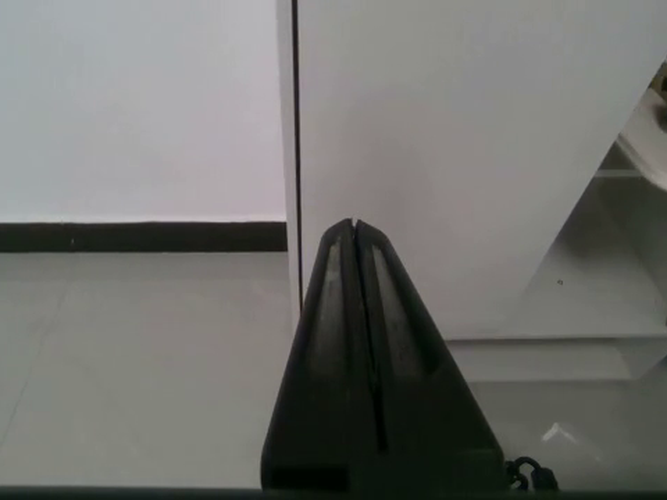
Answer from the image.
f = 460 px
Please determine how far apart the spot at pixel x=645, y=414 and the floor at x=81, y=361 are. Round it.
Estimated: 91 centimeters.
Which one is farther, camera-wise: the floor at x=81, y=361 or the spot at pixel x=546, y=102?
Farther: the floor at x=81, y=361
i need the depth for the spot at pixel x=567, y=247
Round it.
Roughly 71 centimeters from the viewpoint.
How far away does the spot at pixel x=563, y=38 sit from the point where this was shot? Round it.
Approximately 32 centimeters.
the spot at pixel x=591, y=38 or the spot at pixel x=645, y=414 nearer to camera
The spot at pixel x=591, y=38 is nearer.
If I'm looking through this camera, how far away is the spot at pixel x=17, y=459? Round it.
62 centimeters, roughly.
Estimate depth: the spot at pixel x=114, y=349. Round it.
I'd estimate 73 centimeters.
